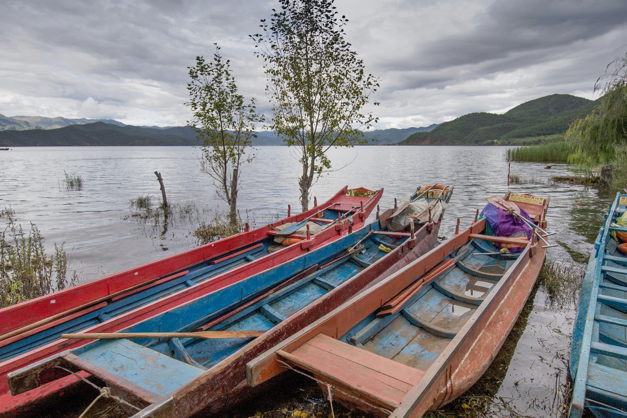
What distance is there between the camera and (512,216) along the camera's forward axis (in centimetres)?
828

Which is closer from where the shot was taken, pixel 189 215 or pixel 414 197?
pixel 414 197

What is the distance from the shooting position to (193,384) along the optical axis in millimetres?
2861

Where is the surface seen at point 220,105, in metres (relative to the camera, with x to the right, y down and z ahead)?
(-2.96, -3.34, 11.46)

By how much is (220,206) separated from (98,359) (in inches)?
662

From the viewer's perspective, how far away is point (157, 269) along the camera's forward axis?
6047 mm

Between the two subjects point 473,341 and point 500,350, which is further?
point 500,350

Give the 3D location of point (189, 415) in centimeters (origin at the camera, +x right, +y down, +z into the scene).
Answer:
(-98, 165, 282)

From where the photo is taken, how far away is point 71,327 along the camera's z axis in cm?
482

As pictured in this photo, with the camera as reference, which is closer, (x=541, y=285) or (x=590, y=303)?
(x=590, y=303)

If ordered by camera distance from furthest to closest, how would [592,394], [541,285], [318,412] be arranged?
[541,285] → [318,412] → [592,394]

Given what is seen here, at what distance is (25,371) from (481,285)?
6477mm

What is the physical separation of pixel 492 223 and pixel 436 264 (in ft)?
9.91

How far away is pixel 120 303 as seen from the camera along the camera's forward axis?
17.8ft

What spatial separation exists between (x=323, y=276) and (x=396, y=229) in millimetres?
3014

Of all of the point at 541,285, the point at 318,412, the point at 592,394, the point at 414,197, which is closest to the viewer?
the point at 592,394

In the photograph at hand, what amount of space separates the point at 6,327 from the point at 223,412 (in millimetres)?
3020

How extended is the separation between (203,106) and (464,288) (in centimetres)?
939

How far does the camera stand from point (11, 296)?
246 inches

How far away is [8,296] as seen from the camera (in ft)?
20.2

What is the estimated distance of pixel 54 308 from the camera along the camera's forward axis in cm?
479

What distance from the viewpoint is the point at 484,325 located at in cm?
402

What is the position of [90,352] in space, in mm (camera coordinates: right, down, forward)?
(-2152, 1398, 3473)
